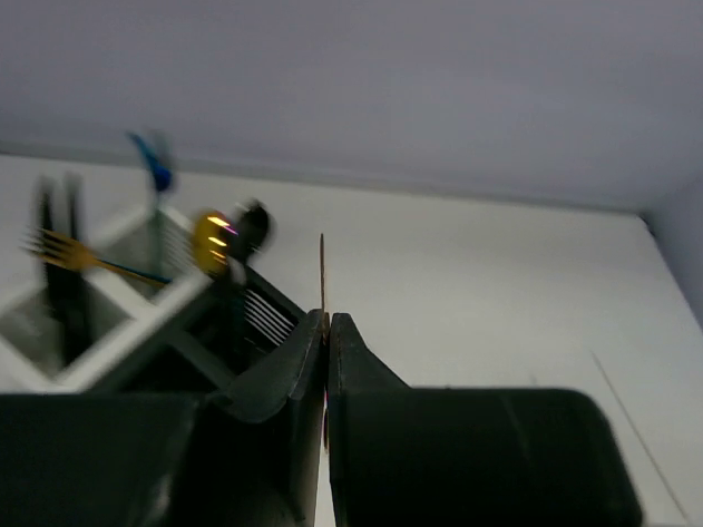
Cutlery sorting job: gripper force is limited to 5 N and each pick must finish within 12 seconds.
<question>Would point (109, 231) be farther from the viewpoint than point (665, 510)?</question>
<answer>No</answer>
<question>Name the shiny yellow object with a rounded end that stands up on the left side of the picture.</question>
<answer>It is a gold spoon.</answer>
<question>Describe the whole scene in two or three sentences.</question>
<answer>Two black gripper fingers reach in from the bottom and pinch a thin, coppery item seen edge-on. To the left is a divided organizer with white and black sections, holding gold, blue and black cutlery. The rest of the white surface is mostly empty, with a plain pale wall behind it.</answer>
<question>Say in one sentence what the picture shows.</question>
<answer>A black gripper holds a thin utensil edge-on over a white surface, beside an organizer with colorful cutlery in it.</answer>
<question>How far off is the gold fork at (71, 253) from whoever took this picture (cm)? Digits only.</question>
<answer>35.2</answer>
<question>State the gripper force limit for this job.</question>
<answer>5 N</answer>
